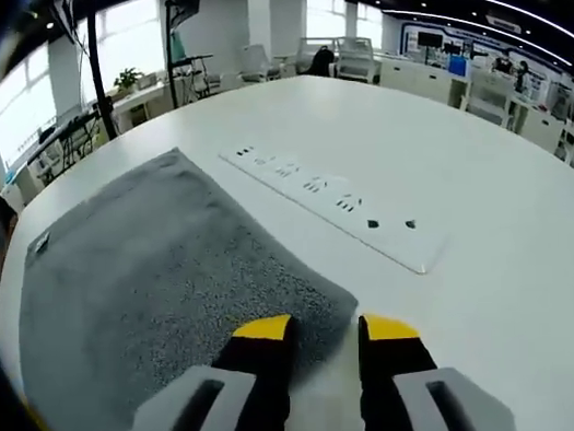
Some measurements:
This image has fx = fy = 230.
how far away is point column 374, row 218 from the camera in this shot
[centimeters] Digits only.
19.0
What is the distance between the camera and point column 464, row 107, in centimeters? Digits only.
149.1
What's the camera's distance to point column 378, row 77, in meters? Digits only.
2.070
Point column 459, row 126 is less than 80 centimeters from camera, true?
Yes
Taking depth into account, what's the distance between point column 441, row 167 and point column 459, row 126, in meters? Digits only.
0.249
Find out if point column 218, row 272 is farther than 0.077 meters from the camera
Yes
